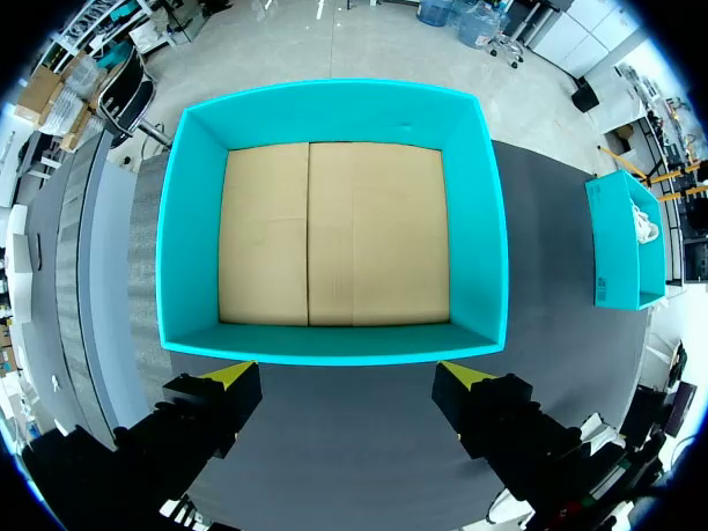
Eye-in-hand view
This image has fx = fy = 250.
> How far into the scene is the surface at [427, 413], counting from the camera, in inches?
13.5 inches
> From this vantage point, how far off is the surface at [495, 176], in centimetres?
21.8 centimetres
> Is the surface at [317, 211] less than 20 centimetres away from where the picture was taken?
nope
